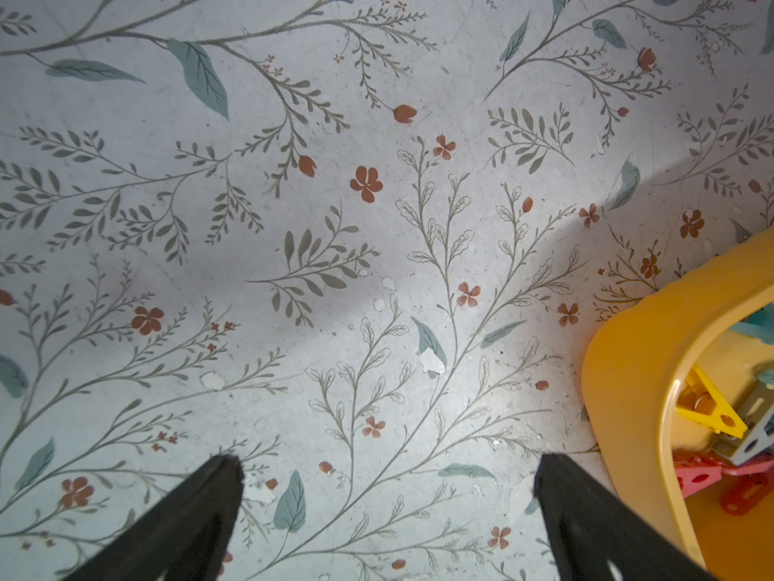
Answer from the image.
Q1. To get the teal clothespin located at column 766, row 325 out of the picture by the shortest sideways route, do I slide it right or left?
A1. right

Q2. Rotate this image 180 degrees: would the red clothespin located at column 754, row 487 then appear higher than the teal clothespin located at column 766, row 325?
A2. yes

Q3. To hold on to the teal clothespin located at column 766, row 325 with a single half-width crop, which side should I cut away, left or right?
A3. left

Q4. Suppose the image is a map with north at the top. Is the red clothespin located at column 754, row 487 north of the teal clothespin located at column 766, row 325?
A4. no

